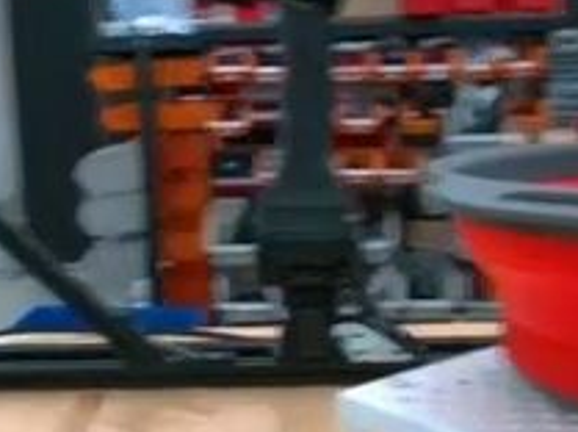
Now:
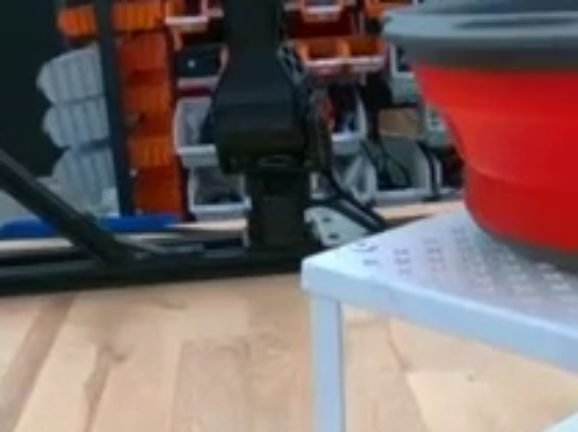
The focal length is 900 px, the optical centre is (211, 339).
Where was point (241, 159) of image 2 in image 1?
[280, 273]
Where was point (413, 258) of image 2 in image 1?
[447, 399]
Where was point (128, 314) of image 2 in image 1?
[157, 417]
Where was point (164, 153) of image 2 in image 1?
[195, 249]
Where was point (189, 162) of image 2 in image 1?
[220, 260]
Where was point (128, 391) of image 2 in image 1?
out of view
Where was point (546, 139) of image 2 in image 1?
out of view
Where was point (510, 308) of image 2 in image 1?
out of view
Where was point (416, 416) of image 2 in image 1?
out of view
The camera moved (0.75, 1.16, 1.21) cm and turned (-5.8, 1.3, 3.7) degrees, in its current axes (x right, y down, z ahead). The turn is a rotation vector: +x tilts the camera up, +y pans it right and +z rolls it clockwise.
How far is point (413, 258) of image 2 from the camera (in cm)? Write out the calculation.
Same point in image 1: (447, 399)
Lens distortion: small
Without the rotation = (447, 399) rotated by (5.8, -1.3, -3.7) degrees = (426, 293)
Disparity in y = 293 - 258 = 35 px
Pixels from centre = 293 - 339 = -46 px
Depth = (focal length · move down - pixels from centre · move ahead) / disparity = (900 · 1.16 - (-46) · 1.21) / 35 = (1044 - (-55.66)) / 35 = 1099.66 / 35 = 31.4 cm
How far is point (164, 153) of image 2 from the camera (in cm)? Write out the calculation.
Same point in image 1: (195, 249)
Lens distortion: small
Without the rotation = (195, 249) rotated by (5.8, -1.3, -3.7) degrees = (165, 158)
Disparity in y = 158 - 153 = 5 px, too small to triangulate
Depth ≈ 299.7 cm
